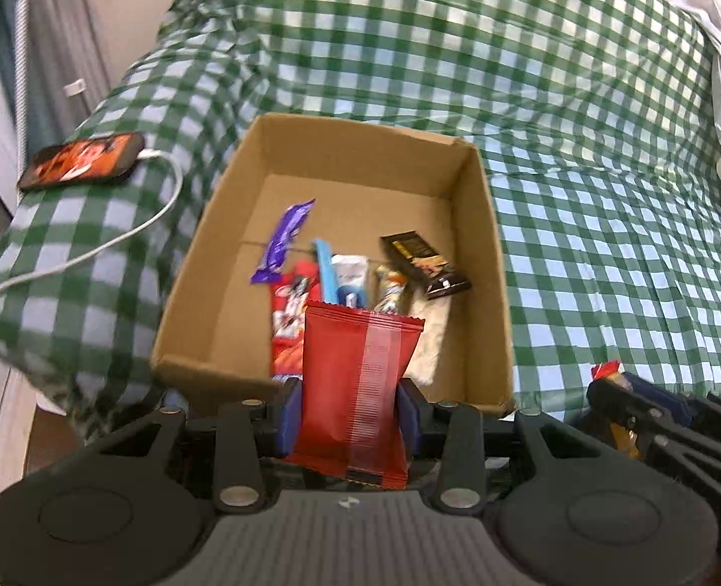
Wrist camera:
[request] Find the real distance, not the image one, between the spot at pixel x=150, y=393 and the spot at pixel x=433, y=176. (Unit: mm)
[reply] Approx. 435mm.
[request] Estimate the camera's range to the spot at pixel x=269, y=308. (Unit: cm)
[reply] Approx. 39.5cm.
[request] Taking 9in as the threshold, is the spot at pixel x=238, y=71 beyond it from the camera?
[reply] Yes.
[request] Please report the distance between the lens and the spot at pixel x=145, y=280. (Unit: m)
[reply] Approx. 0.332m.
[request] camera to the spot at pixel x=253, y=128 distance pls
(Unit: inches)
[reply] Approx. 16.2in.
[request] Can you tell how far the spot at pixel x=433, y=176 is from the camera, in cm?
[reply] Approx. 48.7cm.
